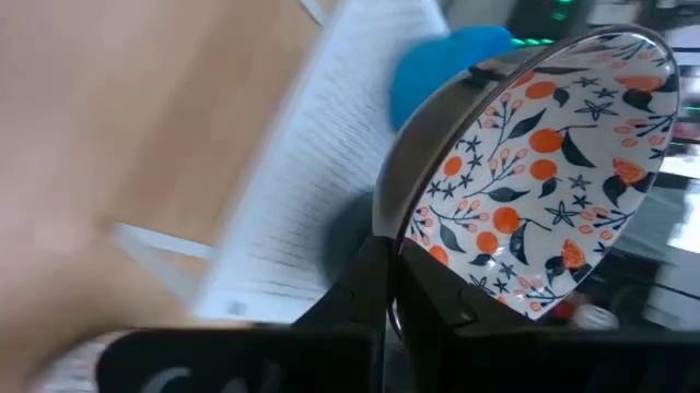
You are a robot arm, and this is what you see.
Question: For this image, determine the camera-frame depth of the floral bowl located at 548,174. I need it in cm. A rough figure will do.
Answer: 16 cm

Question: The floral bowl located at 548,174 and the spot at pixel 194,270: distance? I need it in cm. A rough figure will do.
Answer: 37 cm

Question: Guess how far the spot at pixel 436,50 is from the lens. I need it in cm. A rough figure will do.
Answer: 32 cm

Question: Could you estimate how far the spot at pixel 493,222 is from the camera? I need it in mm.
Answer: 169 mm

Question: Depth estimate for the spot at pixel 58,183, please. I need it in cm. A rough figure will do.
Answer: 28 cm

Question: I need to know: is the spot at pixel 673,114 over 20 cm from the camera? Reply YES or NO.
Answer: NO

